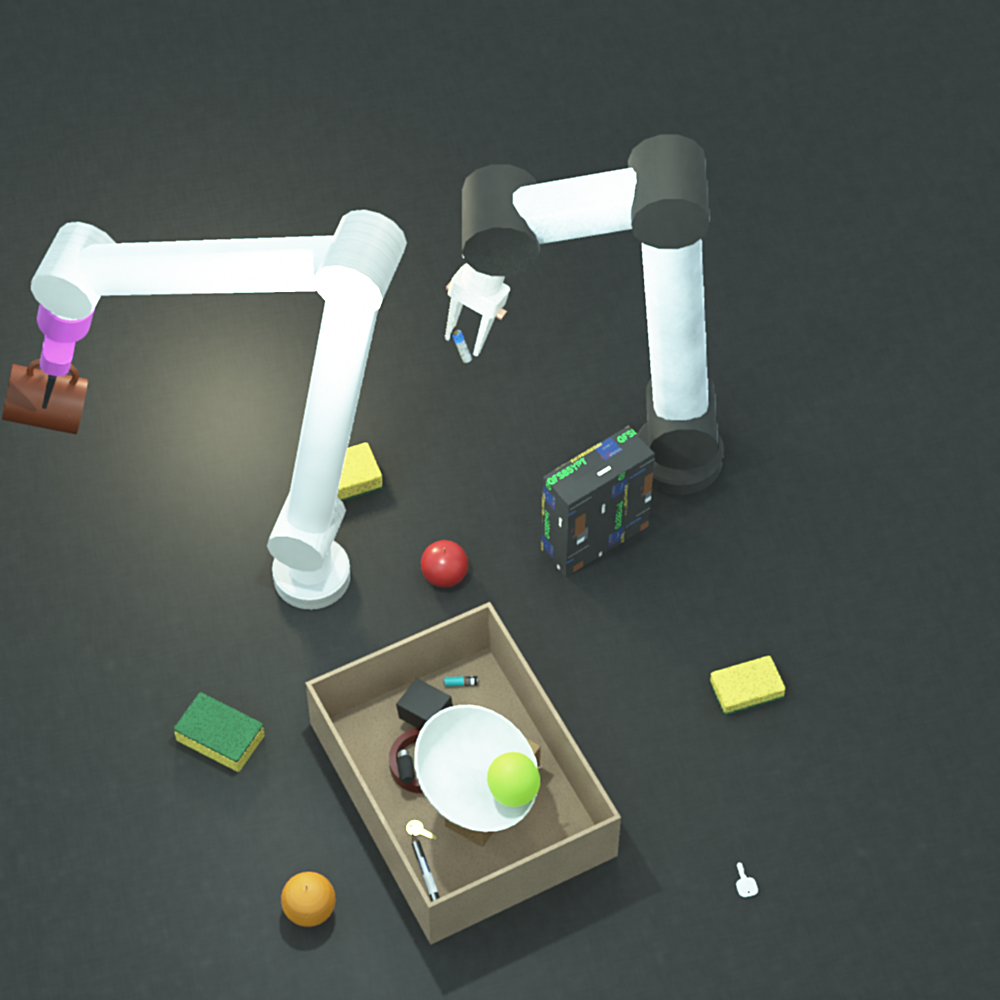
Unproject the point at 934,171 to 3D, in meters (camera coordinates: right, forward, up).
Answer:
(0.754, 4.345, 0.570)

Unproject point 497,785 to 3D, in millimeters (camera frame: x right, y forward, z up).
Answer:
(-4, 3514, -400)

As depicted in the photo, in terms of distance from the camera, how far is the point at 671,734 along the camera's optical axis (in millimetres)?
3714

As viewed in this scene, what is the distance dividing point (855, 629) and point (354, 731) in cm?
77.8

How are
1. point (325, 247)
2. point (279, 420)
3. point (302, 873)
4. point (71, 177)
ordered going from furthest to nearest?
point (71, 177)
point (279, 420)
point (302, 873)
point (325, 247)

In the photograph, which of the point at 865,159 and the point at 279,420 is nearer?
the point at 279,420

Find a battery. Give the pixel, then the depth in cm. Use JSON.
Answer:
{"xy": [460, 681], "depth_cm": 374.6}

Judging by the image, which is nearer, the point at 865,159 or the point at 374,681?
the point at 374,681

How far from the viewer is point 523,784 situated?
11.512 feet

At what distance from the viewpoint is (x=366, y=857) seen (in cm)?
360.0

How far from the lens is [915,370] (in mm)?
4099

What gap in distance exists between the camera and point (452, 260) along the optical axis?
4.230 metres

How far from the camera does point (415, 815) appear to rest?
11.924ft

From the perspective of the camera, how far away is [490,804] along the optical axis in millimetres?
3570

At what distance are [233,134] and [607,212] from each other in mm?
1142

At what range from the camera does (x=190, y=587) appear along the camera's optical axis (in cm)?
385.9

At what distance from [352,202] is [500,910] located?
1.351 m

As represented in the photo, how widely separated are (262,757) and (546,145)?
1.286m
